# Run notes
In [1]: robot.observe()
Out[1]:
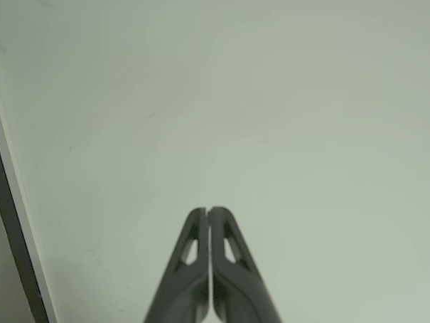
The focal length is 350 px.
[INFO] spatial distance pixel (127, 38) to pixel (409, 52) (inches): 20.5
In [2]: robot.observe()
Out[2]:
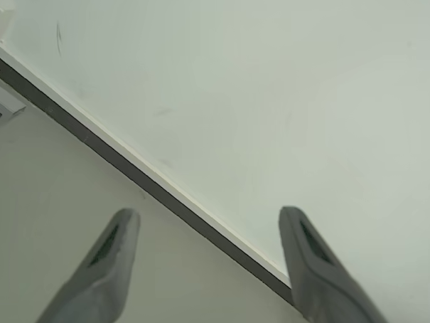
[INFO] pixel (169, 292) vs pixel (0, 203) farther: pixel (169, 292)
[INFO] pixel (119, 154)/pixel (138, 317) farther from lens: pixel (119, 154)
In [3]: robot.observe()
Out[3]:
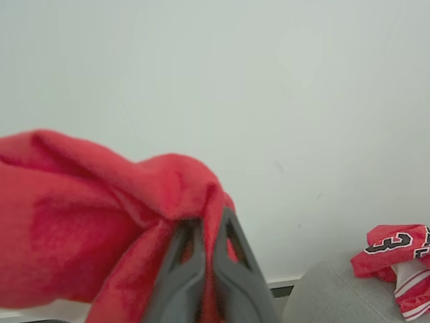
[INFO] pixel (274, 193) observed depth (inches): 34.3
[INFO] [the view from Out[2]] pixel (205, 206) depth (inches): 33.9
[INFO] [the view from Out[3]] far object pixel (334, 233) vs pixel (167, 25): pixel (334, 233)
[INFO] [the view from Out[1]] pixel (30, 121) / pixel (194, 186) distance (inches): 14.7
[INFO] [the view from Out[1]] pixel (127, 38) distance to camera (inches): 25.6
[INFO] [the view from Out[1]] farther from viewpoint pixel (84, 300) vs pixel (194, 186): pixel (84, 300)
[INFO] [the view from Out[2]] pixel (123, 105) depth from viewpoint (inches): 30.7
